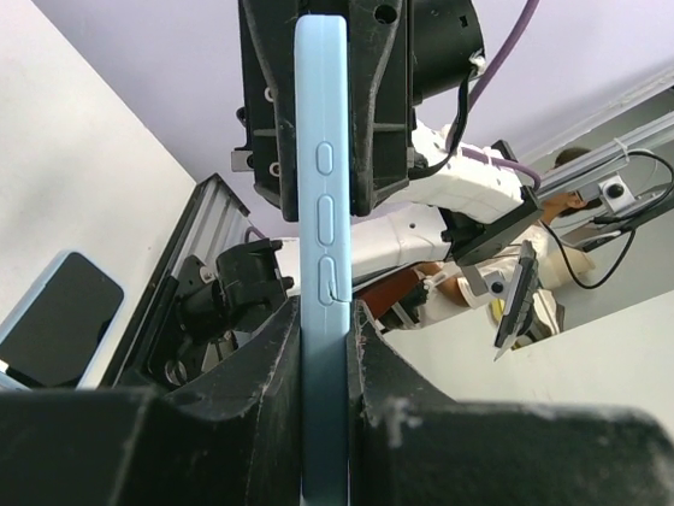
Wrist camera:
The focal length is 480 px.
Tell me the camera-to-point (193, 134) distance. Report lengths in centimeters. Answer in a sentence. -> From where the picture was taken, point (193, 134) is about 76 cm away.
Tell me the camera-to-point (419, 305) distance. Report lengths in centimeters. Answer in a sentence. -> From where the picture was taken, point (419, 305) is about 160 cm away.
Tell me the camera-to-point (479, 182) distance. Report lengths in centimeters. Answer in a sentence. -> From where the picture was taken, point (479, 182) is about 43 cm away.
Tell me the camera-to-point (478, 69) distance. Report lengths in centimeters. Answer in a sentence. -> From where the picture was taken, point (478, 69) is about 27 cm away.
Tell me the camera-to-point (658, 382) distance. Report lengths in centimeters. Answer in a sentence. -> From where the picture was taken, point (658, 382) is about 205 cm away.
